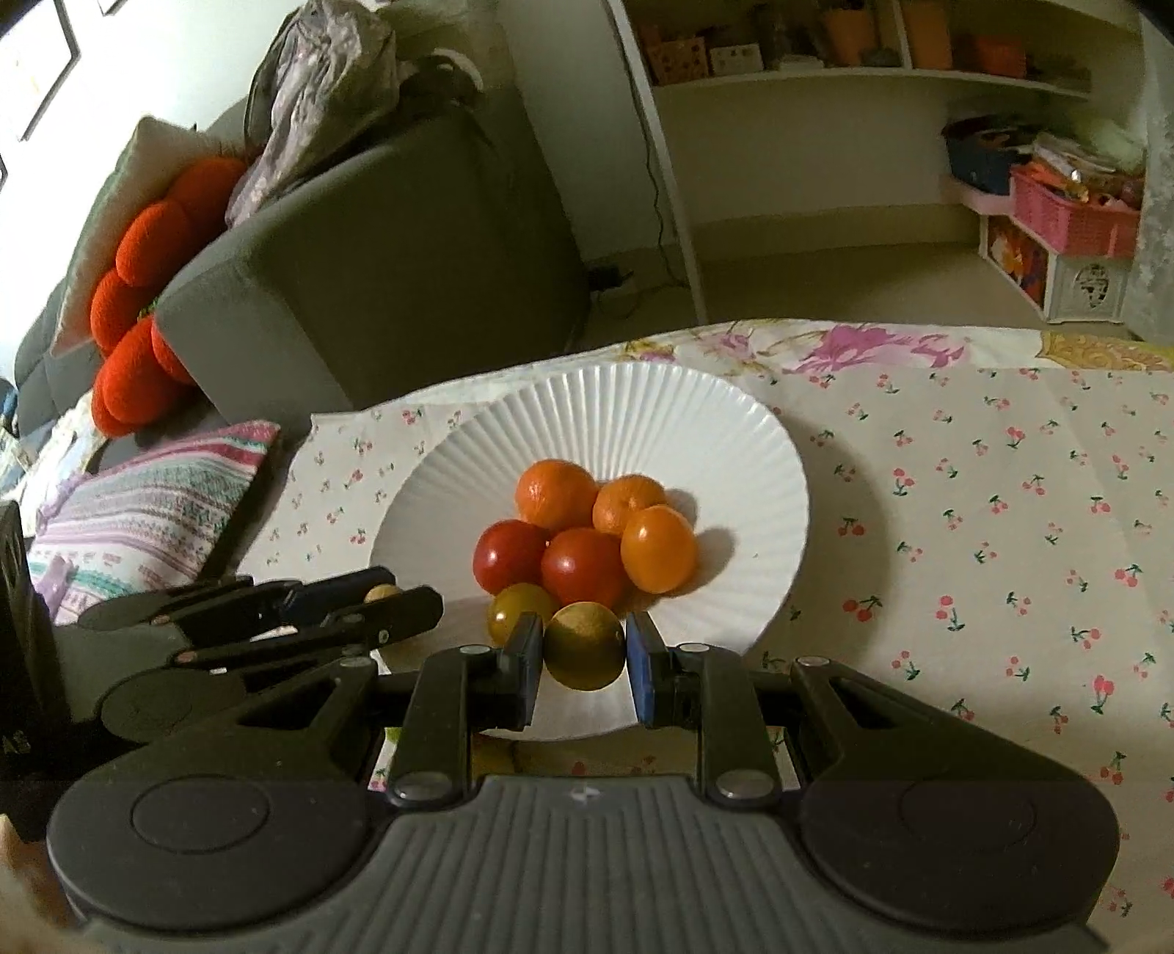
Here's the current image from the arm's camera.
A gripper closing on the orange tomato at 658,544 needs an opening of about 3.1 cm.
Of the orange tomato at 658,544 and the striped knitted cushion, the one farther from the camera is the striped knitted cushion.
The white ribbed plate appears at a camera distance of 27.8 cm.
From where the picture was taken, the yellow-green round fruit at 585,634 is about 13.1 cm away.
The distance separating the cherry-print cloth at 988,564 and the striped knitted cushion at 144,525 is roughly 58.4 cm.
